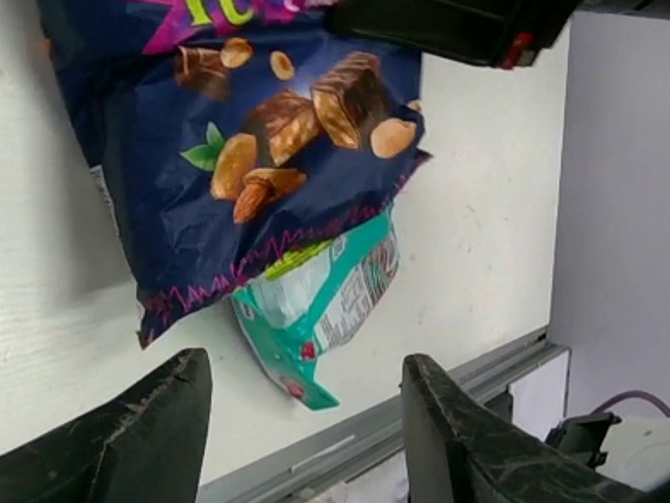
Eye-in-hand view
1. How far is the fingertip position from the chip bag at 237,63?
About 6.2 inches
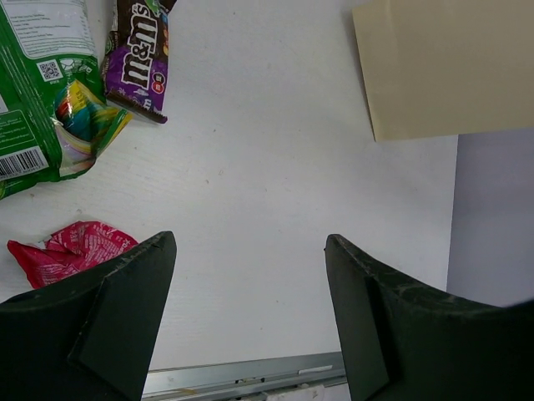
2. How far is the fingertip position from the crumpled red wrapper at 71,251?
About 6.5 inches
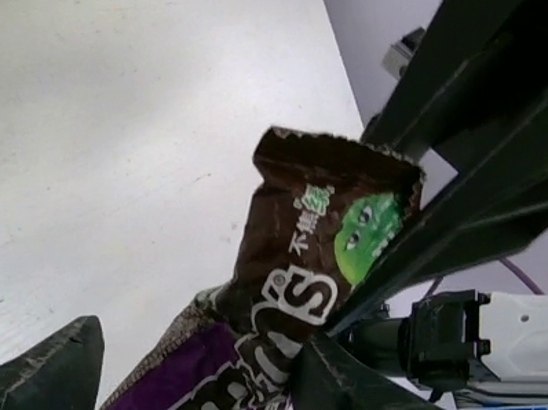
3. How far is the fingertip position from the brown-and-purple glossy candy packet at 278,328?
About 1.2 inches
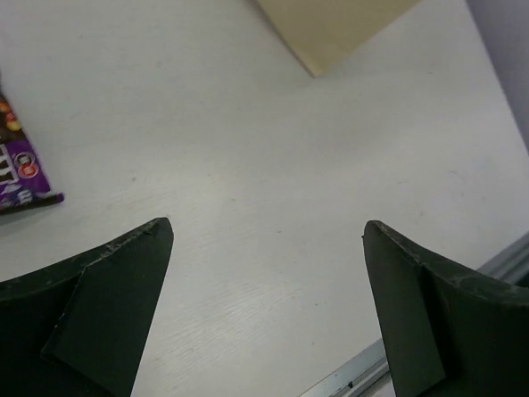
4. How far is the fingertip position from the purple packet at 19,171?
About 8.5 inches
